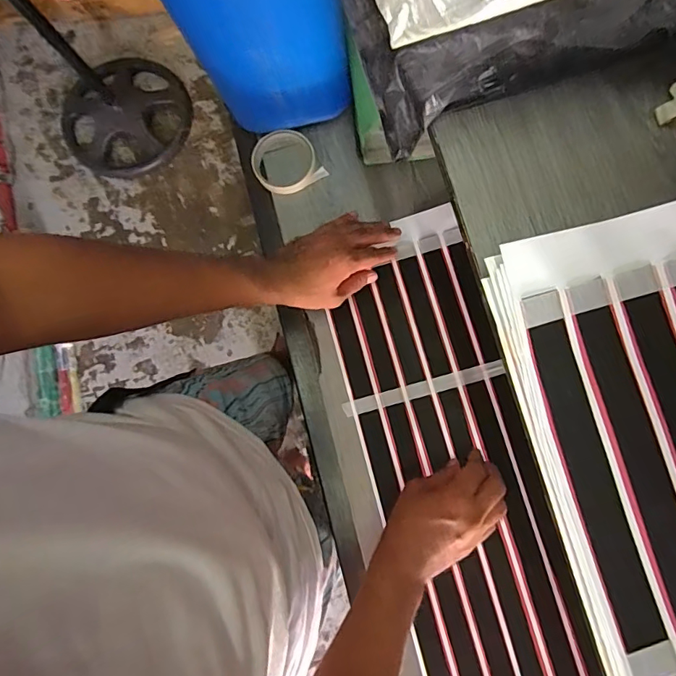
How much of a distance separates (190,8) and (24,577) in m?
0.506

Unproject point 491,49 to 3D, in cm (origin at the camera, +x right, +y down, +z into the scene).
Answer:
(9.8, -18.1, 28.4)

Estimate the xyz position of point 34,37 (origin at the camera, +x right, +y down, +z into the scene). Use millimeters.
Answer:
(-1049, -1058, 1744)

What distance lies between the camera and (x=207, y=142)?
62.31 inches

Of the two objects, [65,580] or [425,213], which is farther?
[425,213]

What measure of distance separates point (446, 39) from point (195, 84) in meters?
1.643

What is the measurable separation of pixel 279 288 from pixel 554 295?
0.315 metres

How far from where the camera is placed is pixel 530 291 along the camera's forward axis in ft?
0.953

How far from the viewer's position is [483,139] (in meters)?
0.344

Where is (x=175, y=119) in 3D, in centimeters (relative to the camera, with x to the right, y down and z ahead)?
(-52.5, -72.4, 160.7)

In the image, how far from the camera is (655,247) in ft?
0.958

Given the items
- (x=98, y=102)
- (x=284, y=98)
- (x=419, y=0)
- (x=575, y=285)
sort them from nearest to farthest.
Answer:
(x=419, y=0) → (x=575, y=285) → (x=284, y=98) → (x=98, y=102)

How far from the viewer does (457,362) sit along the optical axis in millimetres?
607

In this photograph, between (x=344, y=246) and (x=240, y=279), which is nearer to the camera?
(x=240, y=279)

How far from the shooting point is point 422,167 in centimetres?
63.5

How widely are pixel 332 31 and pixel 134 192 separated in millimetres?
1270

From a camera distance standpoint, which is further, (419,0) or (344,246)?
(344,246)

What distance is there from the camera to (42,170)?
5.422 feet

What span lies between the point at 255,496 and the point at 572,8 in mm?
459

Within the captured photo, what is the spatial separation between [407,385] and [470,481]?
15.2cm

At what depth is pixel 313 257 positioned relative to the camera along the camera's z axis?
54.3cm

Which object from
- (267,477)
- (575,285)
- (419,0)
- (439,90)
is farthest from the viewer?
(267,477)

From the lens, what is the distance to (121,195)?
5.273ft
